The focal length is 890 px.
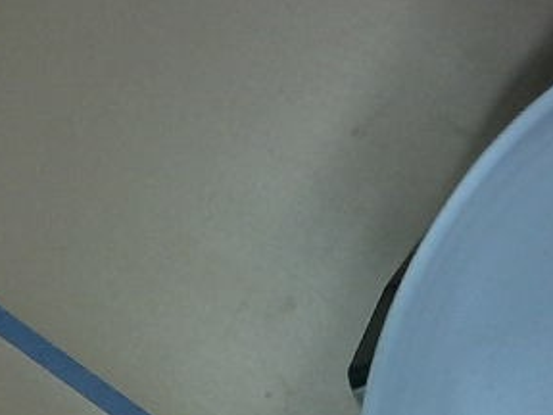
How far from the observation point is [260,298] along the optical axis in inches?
11.31

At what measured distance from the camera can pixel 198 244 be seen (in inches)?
11.35

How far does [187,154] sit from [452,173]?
0.08m

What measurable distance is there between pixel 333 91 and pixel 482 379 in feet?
0.32

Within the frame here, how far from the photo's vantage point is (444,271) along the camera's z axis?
0.21 m

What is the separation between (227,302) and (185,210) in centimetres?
3.3

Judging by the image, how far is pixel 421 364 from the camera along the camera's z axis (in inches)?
8.58

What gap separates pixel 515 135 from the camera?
0.19 meters

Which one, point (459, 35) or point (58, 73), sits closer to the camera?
point (459, 35)

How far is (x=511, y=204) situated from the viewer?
21.8 cm

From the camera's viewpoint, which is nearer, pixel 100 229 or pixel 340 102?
pixel 340 102

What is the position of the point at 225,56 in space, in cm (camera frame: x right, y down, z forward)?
(-1.5, -4.5, 27.5)

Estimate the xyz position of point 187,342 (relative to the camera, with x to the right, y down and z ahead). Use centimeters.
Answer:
(-3.0, 4.5, 29.6)

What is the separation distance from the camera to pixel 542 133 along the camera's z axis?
199 mm

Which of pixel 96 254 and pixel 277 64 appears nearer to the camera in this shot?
pixel 277 64

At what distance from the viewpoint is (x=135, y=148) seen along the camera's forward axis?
28.7 cm

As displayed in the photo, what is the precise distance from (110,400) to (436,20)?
0.543ft

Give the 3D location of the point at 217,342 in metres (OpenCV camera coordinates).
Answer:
(-0.019, 0.045, 0.293)

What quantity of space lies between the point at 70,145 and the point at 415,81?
0.366ft

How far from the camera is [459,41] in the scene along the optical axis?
10.18 inches

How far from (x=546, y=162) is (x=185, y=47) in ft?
0.39
